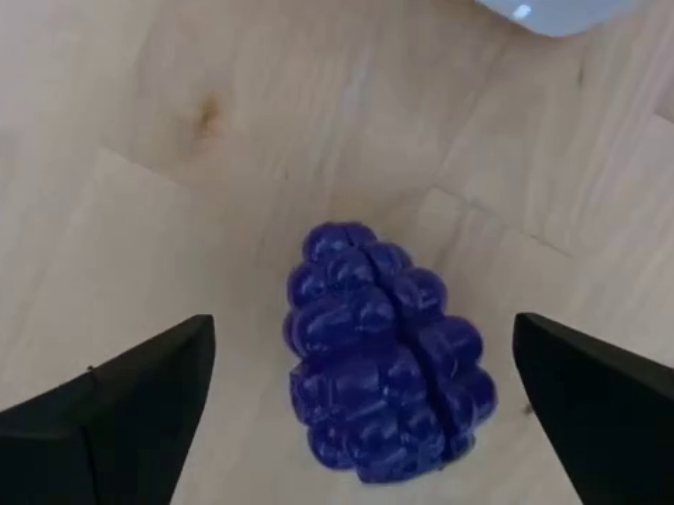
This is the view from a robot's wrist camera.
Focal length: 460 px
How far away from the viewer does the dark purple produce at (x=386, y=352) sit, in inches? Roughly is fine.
4 in.
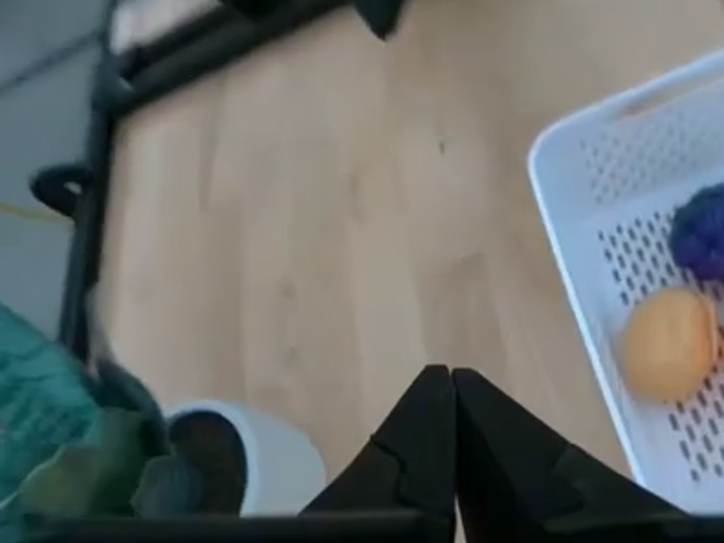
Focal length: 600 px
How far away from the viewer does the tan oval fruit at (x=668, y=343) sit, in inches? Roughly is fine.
11 in.
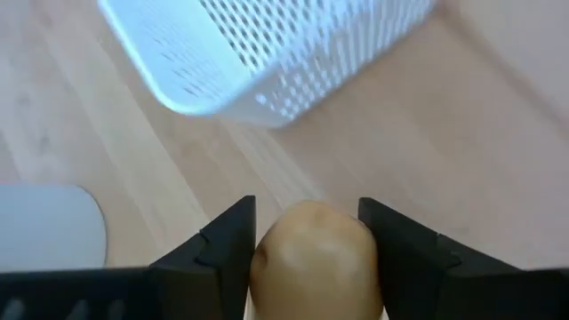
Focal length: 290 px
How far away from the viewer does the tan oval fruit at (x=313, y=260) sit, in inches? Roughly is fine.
3 in.
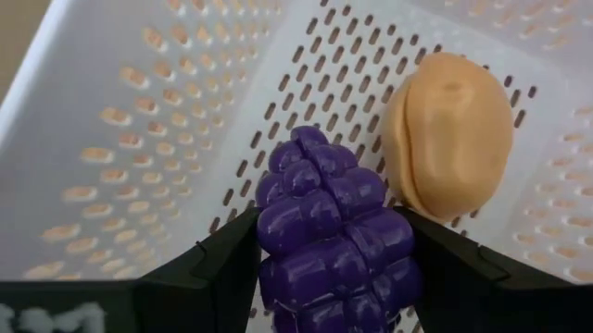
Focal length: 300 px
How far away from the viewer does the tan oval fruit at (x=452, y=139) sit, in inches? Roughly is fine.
4 in.
